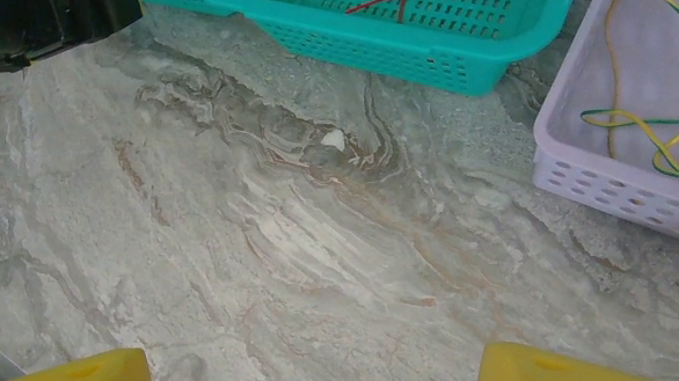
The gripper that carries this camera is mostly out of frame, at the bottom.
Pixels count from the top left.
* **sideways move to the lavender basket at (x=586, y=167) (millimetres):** 147 right
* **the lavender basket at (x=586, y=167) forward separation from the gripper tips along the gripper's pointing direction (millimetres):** 152
